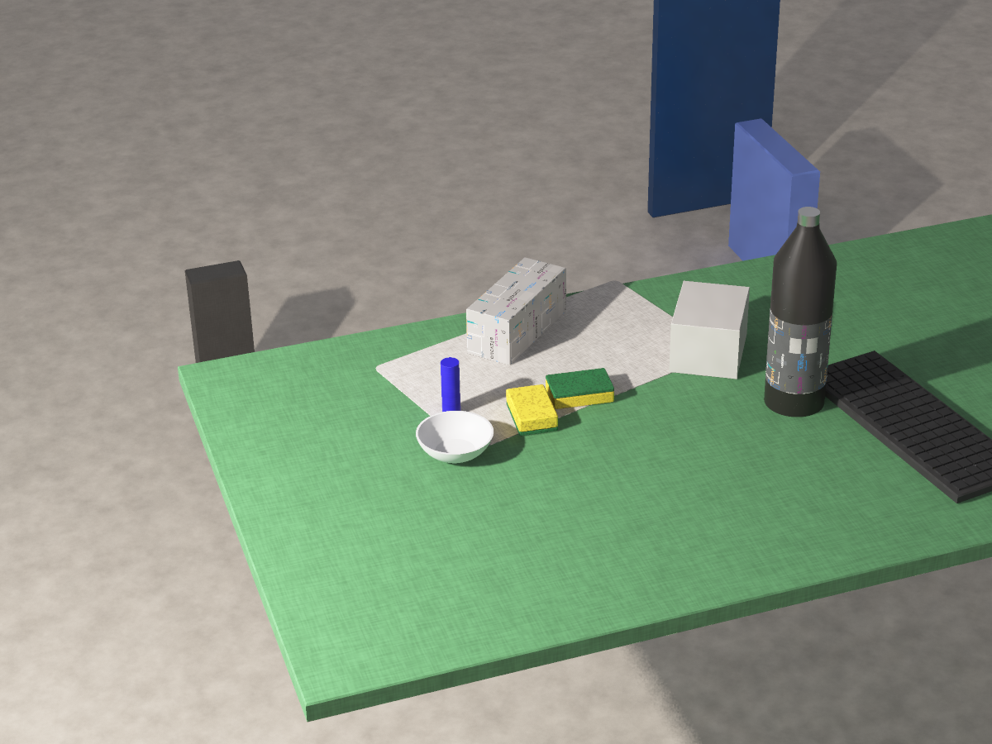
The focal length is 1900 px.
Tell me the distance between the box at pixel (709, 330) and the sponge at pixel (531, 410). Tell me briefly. They're about 0.30 meters apart.
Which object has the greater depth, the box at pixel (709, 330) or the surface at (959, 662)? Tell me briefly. I'd go with the surface at (959, 662).
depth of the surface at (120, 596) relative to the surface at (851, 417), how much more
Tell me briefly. Estimated 1.10 meters.
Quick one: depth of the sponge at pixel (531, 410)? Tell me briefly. 2.73 meters, roughly.
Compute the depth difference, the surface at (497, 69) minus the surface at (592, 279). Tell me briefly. 1.16 meters more distance.
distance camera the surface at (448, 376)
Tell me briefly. Its depth is about 2.73 meters.
